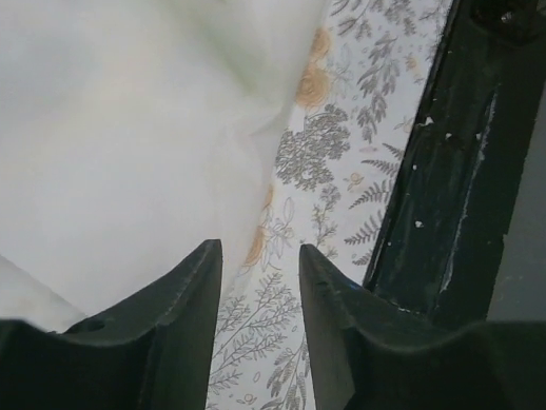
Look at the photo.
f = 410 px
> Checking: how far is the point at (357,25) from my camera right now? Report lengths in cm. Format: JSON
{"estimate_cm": 37.7}
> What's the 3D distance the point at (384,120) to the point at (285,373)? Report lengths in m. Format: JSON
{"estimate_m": 0.234}
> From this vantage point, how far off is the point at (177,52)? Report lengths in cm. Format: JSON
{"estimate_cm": 32.6}
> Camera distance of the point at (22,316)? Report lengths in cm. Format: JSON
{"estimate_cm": 28.0}
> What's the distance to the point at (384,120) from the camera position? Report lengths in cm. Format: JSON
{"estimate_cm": 37.6}
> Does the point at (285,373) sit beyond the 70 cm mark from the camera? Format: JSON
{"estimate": false}
